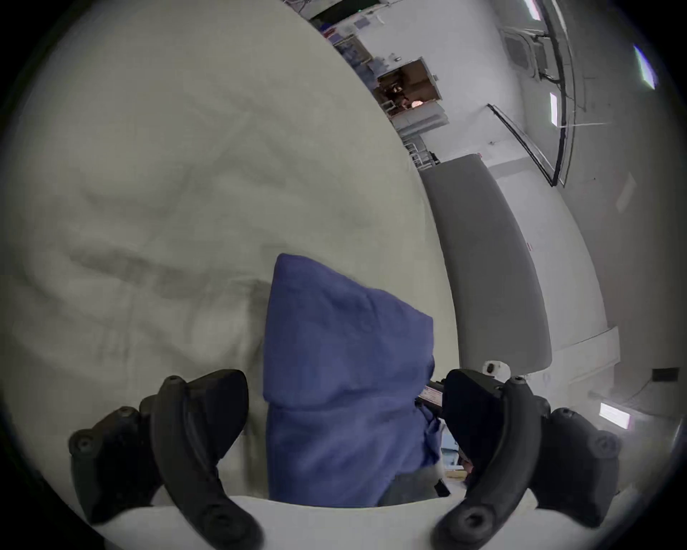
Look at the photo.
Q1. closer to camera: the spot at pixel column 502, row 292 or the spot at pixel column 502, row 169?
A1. spot at pixel column 502, row 292

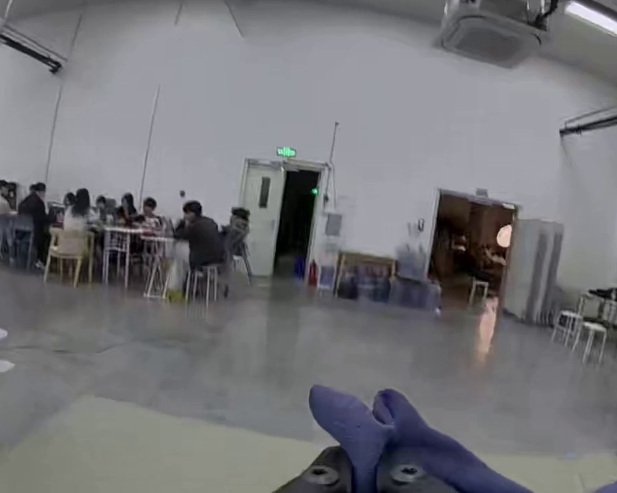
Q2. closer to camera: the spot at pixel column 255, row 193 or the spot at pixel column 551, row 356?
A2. spot at pixel column 551, row 356

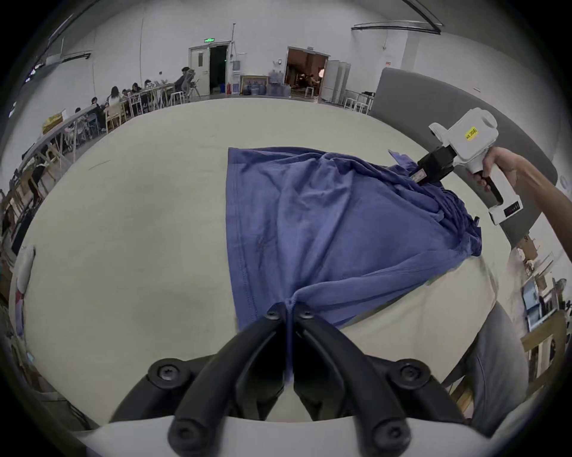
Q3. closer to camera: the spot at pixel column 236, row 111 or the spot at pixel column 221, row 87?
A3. spot at pixel column 236, row 111

